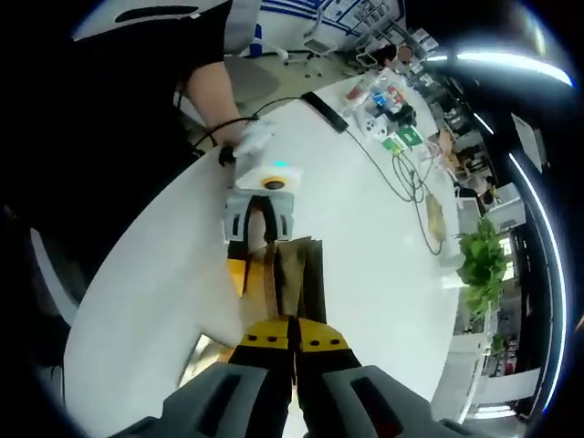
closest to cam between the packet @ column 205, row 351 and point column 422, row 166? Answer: The packet @ column 205, row 351
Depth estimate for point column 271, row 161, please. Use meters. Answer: Roughly 0.185 m
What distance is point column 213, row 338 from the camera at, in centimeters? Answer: Roughly 21.9 cm
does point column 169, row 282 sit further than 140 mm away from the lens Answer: Yes
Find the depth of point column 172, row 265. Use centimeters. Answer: Roughly 21.9 cm
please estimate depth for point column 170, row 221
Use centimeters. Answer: Roughly 23.3 cm
